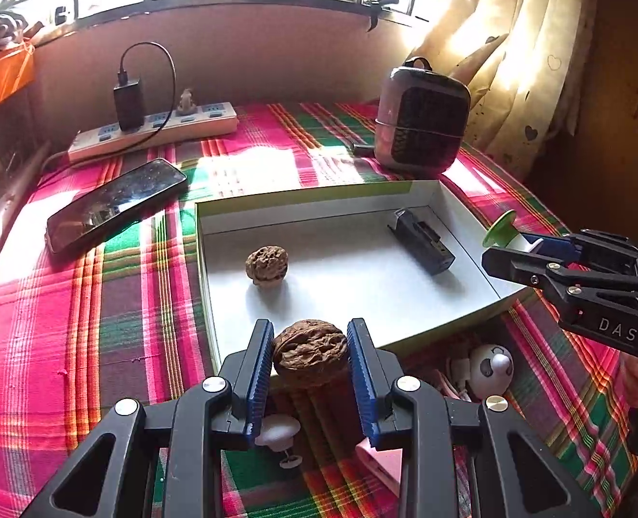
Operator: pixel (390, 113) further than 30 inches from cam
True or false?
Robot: False
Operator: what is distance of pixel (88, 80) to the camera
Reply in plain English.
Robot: About 13.1 inches.
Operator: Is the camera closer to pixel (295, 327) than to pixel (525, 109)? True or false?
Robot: True
